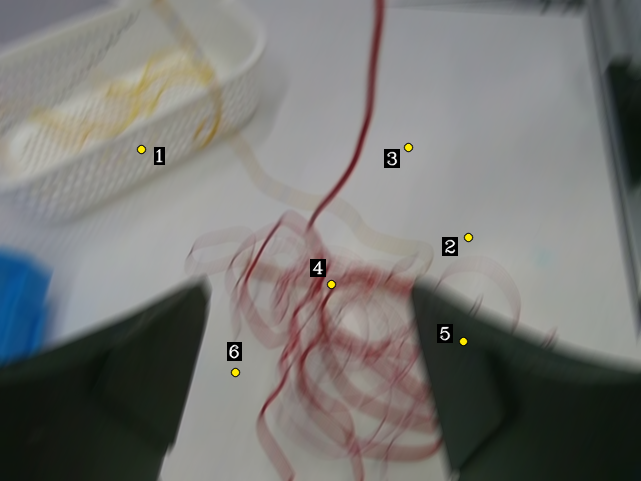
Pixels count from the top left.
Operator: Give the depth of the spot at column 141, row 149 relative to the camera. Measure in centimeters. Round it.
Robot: around 41 cm
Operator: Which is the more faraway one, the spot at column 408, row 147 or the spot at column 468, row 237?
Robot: the spot at column 408, row 147
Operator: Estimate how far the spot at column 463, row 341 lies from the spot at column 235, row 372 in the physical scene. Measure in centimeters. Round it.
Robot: around 27 cm
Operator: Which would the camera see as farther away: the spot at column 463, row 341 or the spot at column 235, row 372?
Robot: the spot at column 235, row 372
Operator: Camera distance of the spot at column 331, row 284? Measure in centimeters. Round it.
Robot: around 37 cm
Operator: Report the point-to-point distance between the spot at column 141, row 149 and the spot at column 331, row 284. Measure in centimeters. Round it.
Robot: around 24 cm
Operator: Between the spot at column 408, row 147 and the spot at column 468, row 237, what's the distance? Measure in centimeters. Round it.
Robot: around 13 cm
